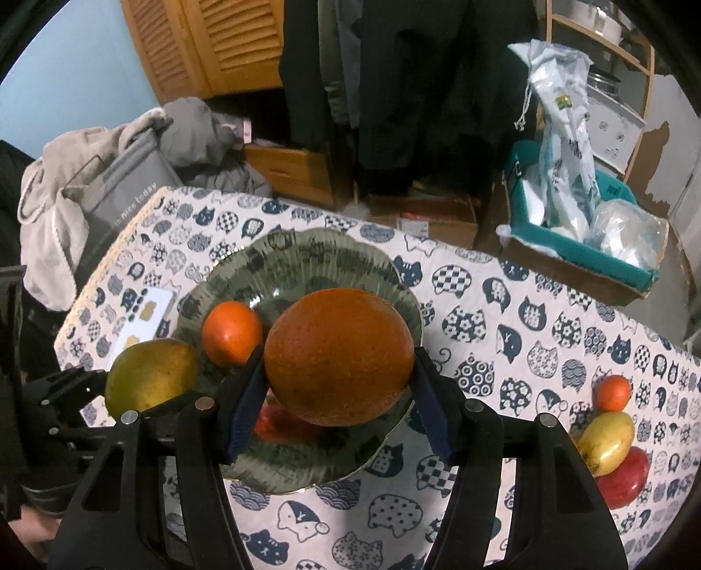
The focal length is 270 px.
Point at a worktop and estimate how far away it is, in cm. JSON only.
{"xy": [504, 307], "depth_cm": 23.0}
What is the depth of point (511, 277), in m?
0.24
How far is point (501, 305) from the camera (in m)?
0.23
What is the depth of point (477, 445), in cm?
5.5
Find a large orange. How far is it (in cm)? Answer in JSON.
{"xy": [340, 355], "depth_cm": 8.9}
